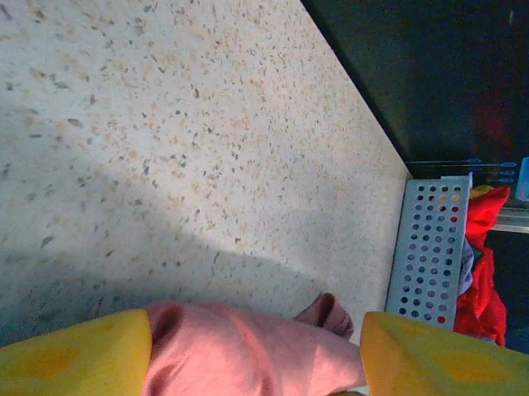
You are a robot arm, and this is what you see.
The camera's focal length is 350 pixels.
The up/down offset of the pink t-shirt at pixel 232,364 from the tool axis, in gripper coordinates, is 4.3 centimeters down.
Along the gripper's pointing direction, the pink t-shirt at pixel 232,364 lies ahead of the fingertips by 2.2 centimeters.
